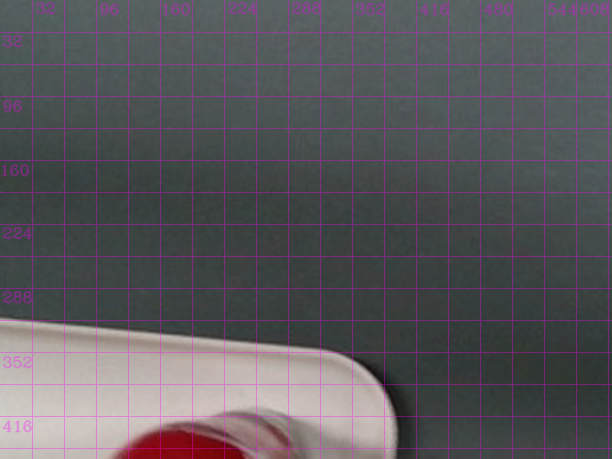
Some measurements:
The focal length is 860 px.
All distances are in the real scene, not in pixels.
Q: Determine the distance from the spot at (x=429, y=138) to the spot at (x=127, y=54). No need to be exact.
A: 6 inches
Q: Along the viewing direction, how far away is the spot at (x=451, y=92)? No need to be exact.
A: 15 inches
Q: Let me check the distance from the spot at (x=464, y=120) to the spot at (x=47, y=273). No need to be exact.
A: 8 inches
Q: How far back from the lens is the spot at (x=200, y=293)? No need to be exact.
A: 15 inches
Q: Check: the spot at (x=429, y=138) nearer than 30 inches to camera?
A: yes
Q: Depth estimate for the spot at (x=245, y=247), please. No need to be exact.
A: 15 inches
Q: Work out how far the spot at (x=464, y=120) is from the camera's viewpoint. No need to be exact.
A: 15 inches
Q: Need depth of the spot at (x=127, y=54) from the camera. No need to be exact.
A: 16 inches
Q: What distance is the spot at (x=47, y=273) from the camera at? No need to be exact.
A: 16 inches
